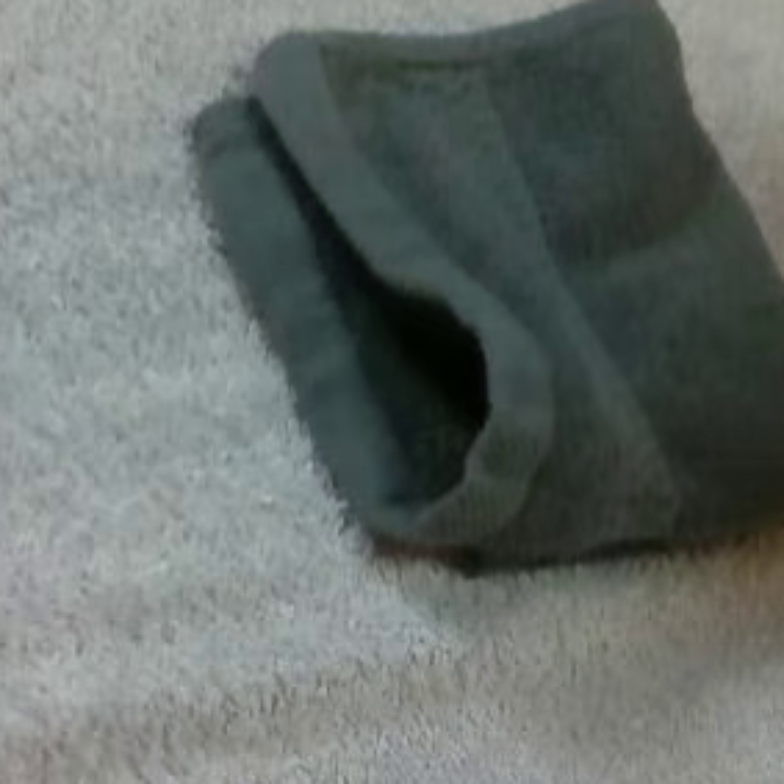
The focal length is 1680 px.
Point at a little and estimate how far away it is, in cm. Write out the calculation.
Location: (541, 272)
Edges: (398, 33), (631, 551)
Size in the image = √((631 - 398)² + (551 - 33)²) = 568 px
True size ≈ 13.8 cm
Distance from the camera = focal length × true size / size in the image = 1680 × 13.8 / 568 = 40.8 cm
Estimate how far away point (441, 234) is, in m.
0.406
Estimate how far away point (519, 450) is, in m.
0.374
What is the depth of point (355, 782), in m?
0.355
